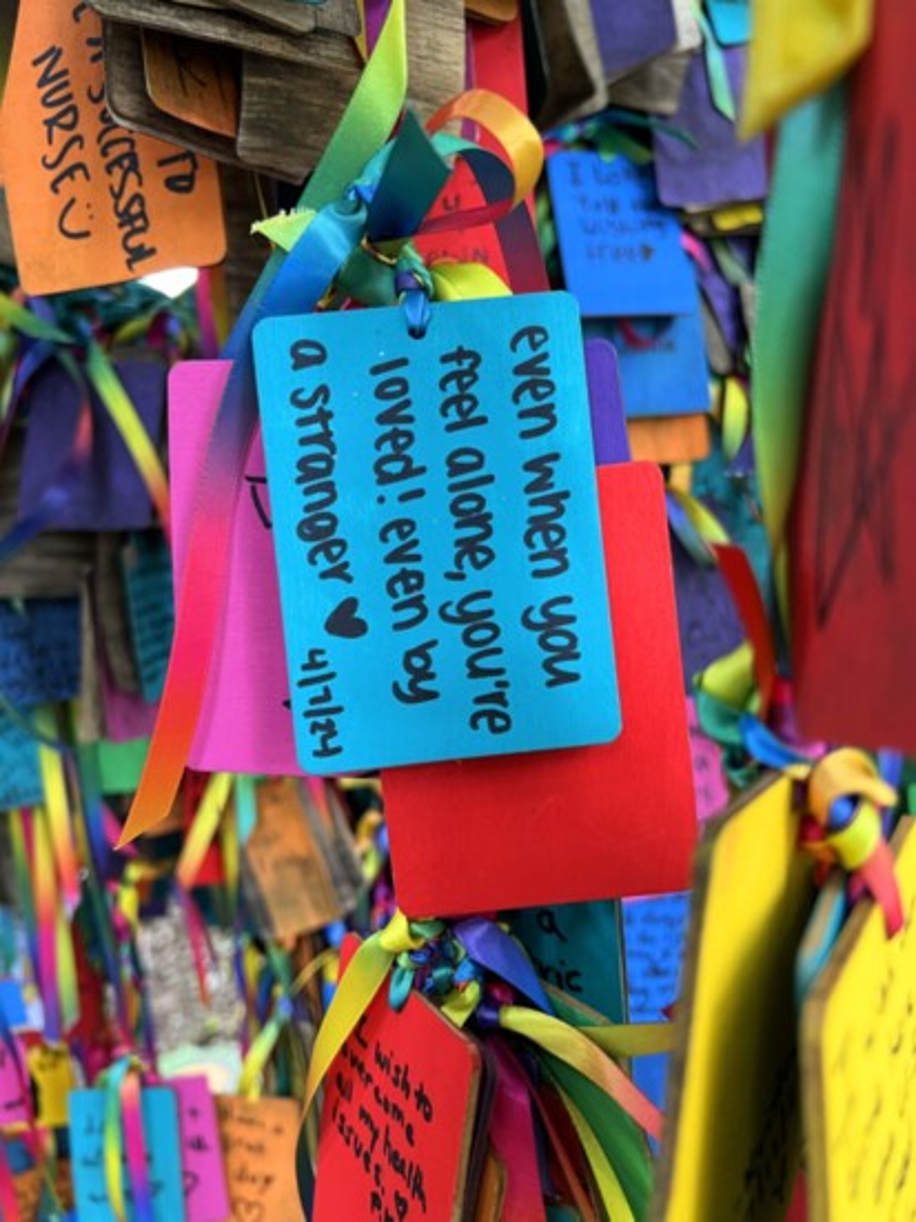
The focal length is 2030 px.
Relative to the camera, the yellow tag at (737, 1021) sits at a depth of 0.346 m.
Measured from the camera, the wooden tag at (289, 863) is 0.824 m away.
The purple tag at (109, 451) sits 0.734 m from the camera.
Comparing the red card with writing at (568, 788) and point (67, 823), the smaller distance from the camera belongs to the red card with writing at (568, 788).
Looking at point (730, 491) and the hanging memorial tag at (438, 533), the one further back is point (730, 491).
